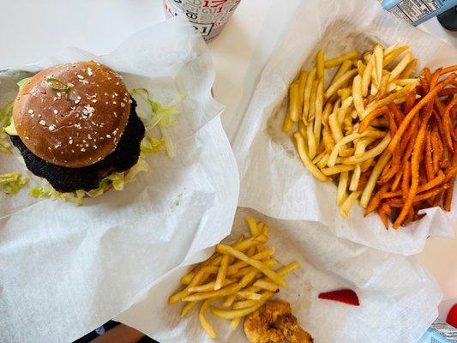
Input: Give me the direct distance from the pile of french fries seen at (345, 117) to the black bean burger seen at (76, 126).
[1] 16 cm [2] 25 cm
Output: [2] 25 cm
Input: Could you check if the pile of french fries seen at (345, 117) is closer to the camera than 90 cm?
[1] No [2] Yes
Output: [2] Yes
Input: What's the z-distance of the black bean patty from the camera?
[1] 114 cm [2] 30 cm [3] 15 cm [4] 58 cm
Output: [4] 58 cm
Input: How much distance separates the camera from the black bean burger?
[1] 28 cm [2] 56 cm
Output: [2] 56 cm
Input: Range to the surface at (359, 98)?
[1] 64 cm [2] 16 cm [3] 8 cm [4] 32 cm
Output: [1] 64 cm
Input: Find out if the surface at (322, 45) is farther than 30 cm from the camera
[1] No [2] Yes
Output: [2] Yes
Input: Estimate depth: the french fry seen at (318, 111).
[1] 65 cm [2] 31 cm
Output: [1] 65 cm
